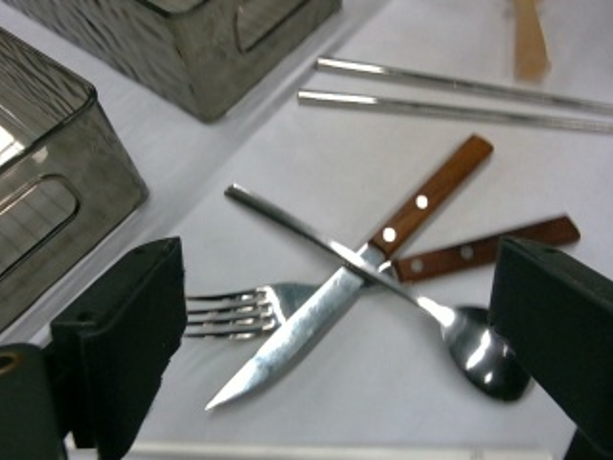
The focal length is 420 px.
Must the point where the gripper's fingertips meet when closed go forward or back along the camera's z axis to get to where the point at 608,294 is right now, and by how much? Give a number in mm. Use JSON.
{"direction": "back", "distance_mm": 44}

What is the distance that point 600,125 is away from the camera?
0.841 ft

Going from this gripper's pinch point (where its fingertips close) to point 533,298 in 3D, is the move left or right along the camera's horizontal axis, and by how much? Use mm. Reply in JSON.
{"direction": "right", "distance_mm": 36}

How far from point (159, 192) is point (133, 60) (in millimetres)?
88

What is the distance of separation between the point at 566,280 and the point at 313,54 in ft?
0.843

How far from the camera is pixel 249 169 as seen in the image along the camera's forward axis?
24.6 cm

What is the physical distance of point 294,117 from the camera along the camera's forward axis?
0.867 feet

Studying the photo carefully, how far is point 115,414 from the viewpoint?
0.066m

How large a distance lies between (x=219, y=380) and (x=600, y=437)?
15.6 centimetres

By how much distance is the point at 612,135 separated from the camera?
25.3cm

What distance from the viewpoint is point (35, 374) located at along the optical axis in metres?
0.058

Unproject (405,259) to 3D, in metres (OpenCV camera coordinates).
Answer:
(0.049, 0.015, 0.207)

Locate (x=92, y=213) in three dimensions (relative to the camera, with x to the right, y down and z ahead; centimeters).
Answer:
(-10.6, -0.8, 20.6)

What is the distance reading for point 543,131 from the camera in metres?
0.255

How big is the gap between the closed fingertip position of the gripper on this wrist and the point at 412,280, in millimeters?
100

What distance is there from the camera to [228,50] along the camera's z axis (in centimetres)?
23.3

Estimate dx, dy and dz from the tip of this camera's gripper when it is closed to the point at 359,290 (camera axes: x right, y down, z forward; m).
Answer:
(0.017, 0.023, 0.095)

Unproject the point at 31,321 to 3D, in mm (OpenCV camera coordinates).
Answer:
(-137, 45, 205)

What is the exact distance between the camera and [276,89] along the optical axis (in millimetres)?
276

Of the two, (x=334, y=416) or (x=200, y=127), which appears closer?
(x=334, y=416)

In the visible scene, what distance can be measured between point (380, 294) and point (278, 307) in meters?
0.051

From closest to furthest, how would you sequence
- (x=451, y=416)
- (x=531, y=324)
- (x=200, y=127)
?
(x=531, y=324) → (x=451, y=416) → (x=200, y=127)

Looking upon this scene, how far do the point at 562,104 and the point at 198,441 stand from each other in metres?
0.286

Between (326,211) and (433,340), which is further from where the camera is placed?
(326,211)

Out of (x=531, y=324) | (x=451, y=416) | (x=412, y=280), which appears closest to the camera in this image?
(x=531, y=324)

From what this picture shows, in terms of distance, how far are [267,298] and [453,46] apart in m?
0.221
